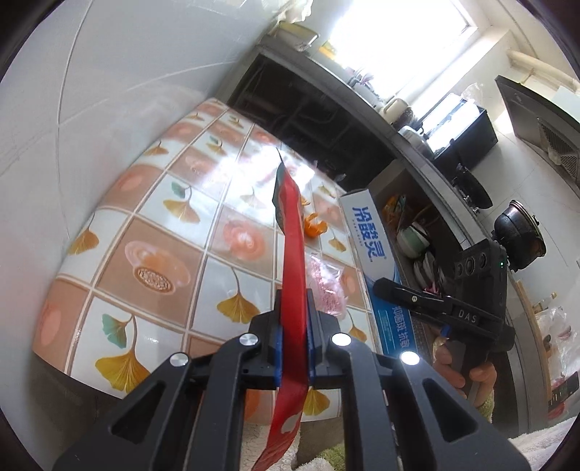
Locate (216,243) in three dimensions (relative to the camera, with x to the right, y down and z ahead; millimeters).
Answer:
(-91, -2, 268)

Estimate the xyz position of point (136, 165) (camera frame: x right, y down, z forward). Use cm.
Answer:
(-22.2, -11.6, 25.4)

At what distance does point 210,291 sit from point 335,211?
0.409 m

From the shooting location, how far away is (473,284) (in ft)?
0.570

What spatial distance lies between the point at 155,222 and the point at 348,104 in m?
1.163

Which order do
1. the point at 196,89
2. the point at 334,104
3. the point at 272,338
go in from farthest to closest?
the point at 334,104 → the point at 196,89 → the point at 272,338

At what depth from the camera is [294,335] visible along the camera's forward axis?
8.7 cm

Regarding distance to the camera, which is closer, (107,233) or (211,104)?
(107,233)

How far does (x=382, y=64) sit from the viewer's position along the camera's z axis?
120.0cm

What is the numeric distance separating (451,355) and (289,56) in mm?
1220

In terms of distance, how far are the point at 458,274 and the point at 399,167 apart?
42.18 inches

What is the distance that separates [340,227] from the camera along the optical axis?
1.686ft

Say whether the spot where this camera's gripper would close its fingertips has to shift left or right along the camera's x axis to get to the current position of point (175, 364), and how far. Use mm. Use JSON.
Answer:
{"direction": "left", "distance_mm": 40}

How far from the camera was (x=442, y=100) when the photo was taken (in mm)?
1101

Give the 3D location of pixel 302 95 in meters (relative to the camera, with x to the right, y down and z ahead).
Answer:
(0.085, -0.982, 1.227)

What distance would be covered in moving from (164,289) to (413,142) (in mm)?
1302

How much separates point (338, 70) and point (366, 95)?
0.281 meters

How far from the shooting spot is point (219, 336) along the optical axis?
200 millimetres

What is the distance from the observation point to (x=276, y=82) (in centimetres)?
121.9

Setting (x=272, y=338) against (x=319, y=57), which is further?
(x=319, y=57)

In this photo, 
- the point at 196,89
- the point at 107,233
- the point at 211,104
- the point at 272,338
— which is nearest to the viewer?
the point at 272,338

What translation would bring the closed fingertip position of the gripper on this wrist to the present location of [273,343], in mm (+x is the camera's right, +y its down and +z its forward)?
(-6, 2, -52)

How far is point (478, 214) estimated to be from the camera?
0.694 metres

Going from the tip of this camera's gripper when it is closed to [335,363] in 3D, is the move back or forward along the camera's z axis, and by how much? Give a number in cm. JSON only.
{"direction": "back", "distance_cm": 6.0}

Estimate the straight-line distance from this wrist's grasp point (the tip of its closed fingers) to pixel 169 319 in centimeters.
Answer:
12.2

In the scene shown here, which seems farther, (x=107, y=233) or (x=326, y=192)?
(x=326, y=192)

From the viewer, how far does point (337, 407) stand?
0.727ft
